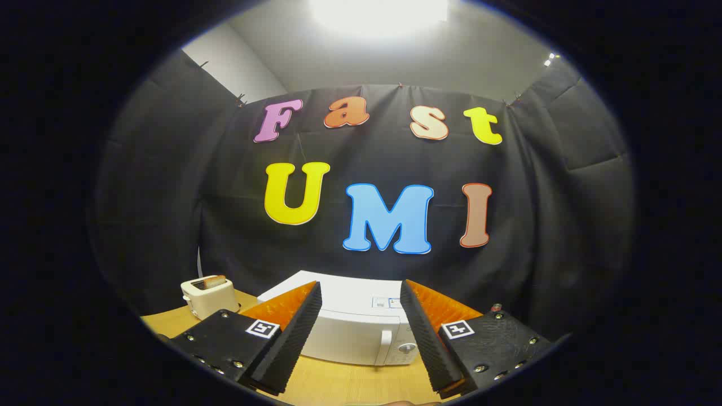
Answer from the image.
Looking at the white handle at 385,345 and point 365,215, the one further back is point 365,215.
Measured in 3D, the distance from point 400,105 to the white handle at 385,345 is 41 inches.
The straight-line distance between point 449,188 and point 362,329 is 25 inches.
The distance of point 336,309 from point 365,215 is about 16 inches.
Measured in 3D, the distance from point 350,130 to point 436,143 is 15 inches.
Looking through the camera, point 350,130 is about 30 inches away.
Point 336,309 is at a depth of 14 inches.
